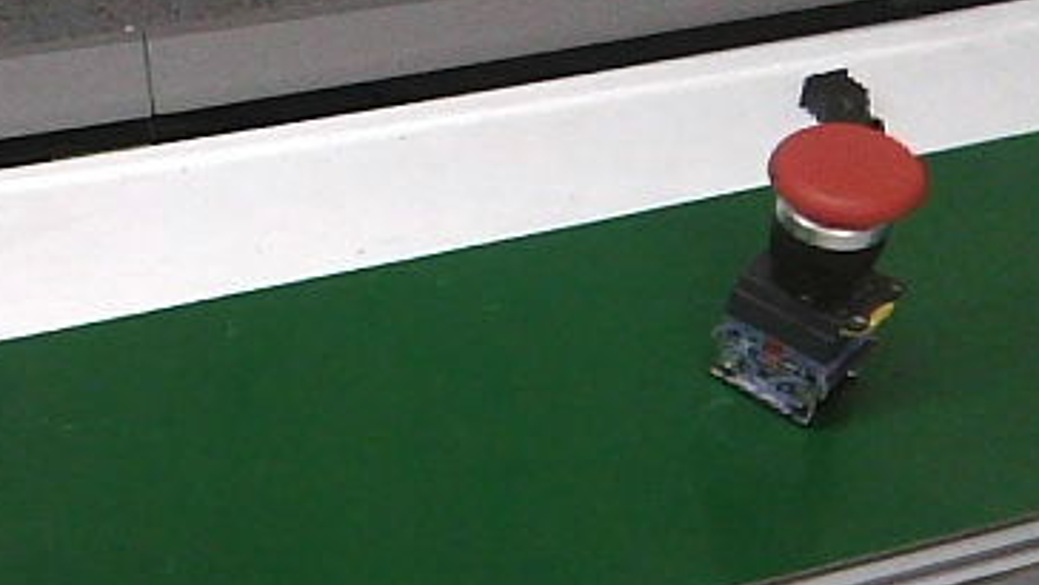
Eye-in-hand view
How far is the red button at pixel (843, 175) from where the picture was taken?
About 354 mm.
Please check if the red button at pixel (843, 175)'s width goes beyond 20 mm. Yes or no?
yes
